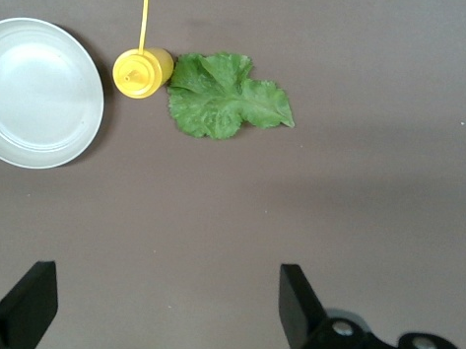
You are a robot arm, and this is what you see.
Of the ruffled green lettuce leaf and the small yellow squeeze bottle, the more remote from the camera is the ruffled green lettuce leaf.
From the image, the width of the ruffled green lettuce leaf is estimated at 0.104 m.
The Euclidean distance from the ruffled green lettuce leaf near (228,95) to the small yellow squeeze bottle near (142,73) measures 0.169 m.
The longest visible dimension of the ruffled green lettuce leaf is 0.152 m.
